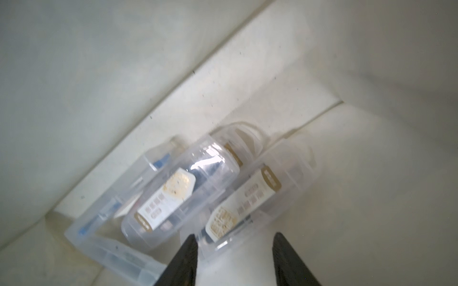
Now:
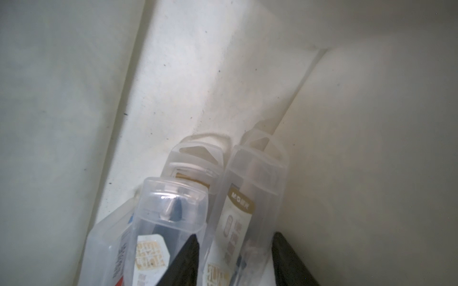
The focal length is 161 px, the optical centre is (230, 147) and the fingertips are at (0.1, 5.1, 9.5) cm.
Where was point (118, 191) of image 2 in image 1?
[152, 128]
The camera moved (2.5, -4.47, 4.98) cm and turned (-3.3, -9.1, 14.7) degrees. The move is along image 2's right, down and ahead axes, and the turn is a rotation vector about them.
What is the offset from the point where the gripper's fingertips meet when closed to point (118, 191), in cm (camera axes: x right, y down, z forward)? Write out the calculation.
Match in image 1: (152, 128)
Lens distortion: small, but non-square pixels can throw off triangulation
Depth ≈ 13.0 cm
Right of the camera ≈ -9.1 cm
Down from the camera ≈ 3.4 cm
Offset = (right, down, depth) - fingertips = (-9.1, 3.4, 13.0) - (0.1, 5.1, 9.5) = (-9.2, -1.7, 3.5) cm
Would closing now pinch that exact spot? no
